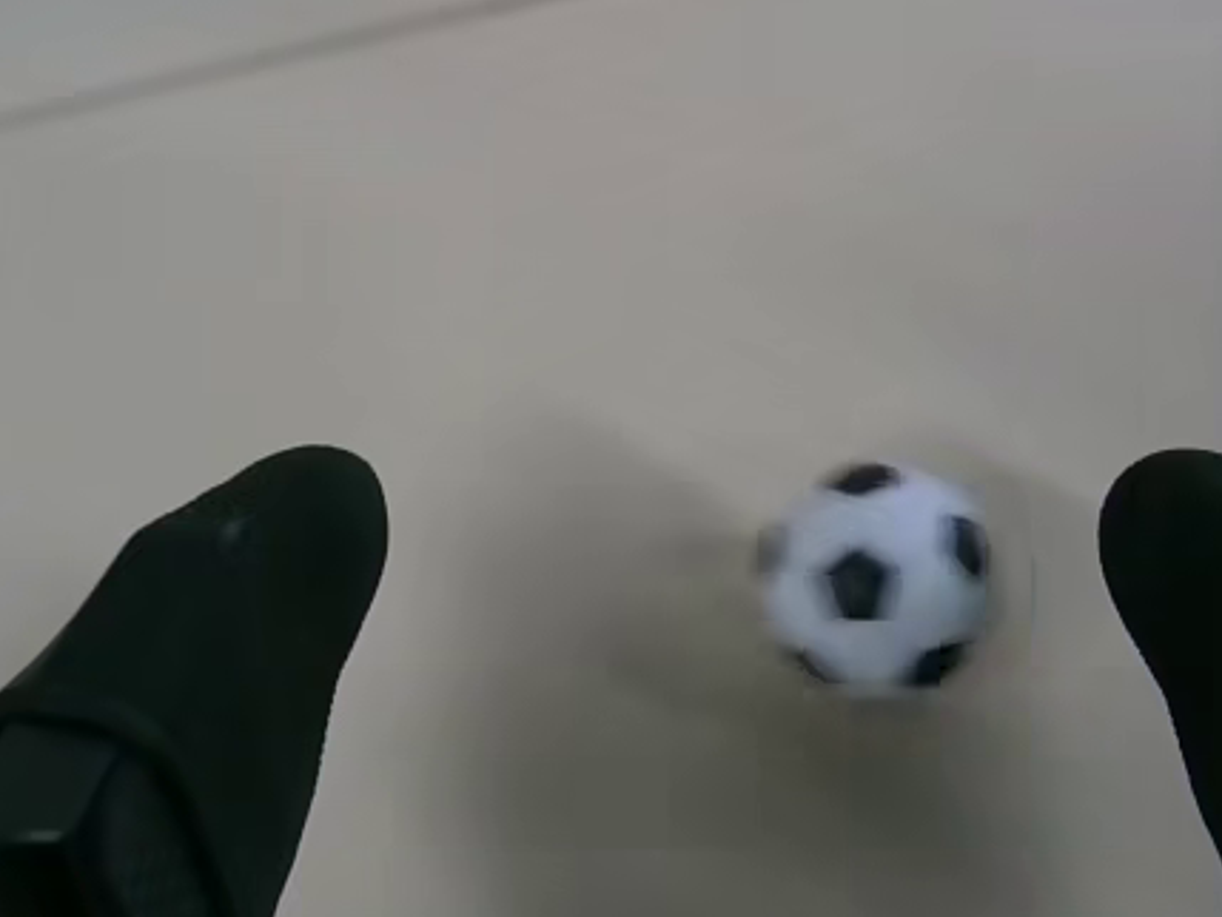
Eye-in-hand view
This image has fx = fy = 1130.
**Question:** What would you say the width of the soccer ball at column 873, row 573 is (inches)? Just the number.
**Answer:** 0.9

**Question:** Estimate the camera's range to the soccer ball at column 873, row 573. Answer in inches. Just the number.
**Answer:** 4.3

